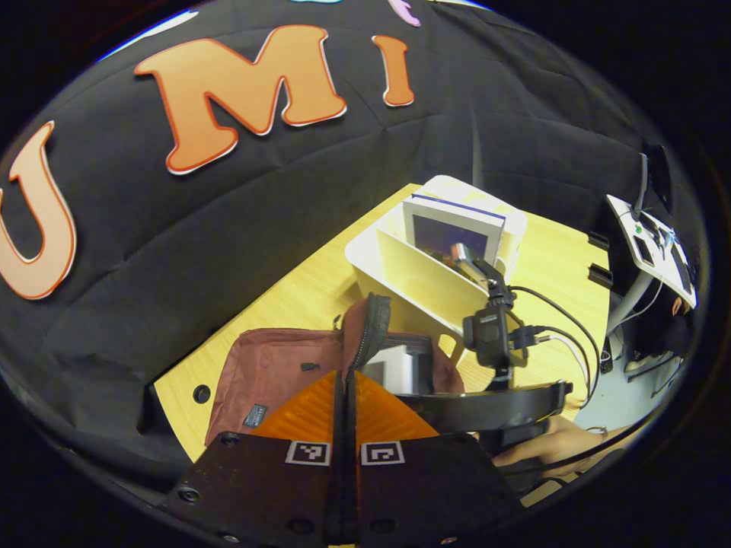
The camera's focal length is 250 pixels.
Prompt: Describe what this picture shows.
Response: A wide-angle view from a gripper shows a dark red bag and a white container on a light wooden table, with large orange letters on a black cloth behind and a second gripper held by a person's hand at the right.

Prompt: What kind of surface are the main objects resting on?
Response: A light wooden table

Prompt: So how far away from us is the schoolbag near (279,372) in this picture in inches? Return JSON.
Response: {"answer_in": 12.8}

Prompt: How far from the point at (170,380) is the schoolbag near (279,372) in inches? Return JSON.
Response: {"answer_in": 15.4}

Prompt: please estimate depth for the point near (416,278)
(Unit: inches) Return JSON.
Response: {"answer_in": 16.4}

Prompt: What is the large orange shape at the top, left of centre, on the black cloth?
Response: The letter M

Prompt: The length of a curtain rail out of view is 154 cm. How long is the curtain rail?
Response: The curtain rail is 154 cm long.

